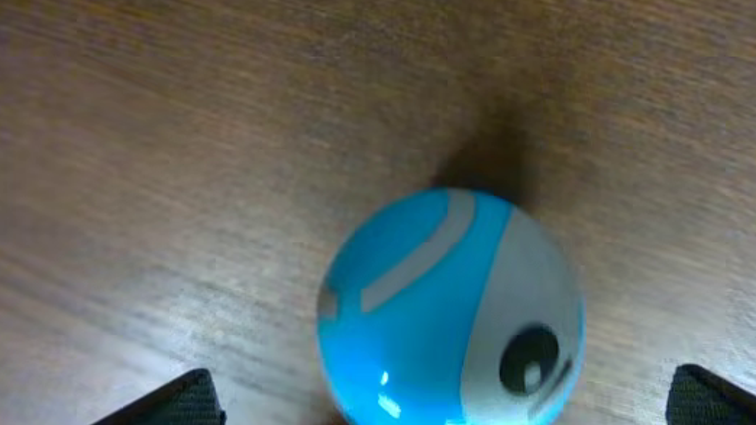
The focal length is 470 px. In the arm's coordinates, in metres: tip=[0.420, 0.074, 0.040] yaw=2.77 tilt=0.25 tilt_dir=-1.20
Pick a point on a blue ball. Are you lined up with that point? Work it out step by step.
Blue ball: at (452, 319)
Spot straight below the gripper: (443, 392)
Offset right in the picture: about 0.002 m
Offset up in the picture: about 0.020 m
Picture right, in the arm's axes = (cos(yaw), sin(yaw)) = (cos(2.77), sin(2.77)) = (-0.932, 0.363)
Picture up, in the arm's axes = (-sin(yaw), cos(yaw)) = (-0.363, -0.932)
Move = offset right * picture right + offset up * picture up = 0.002 * (-0.932, 0.363) + 0.020 * (-0.363, -0.932) = (-0.009, -0.018) m
New position = tip + move = (0.420, 0.074) + (-0.009, -0.018) = (0.411, 0.056) m
Distance to move = sqrt((-0.009)^2 + (-0.018)^2) = 0.02012 m
Lined up (within 0.02 m)? 0.02012 >= 0.02, so no
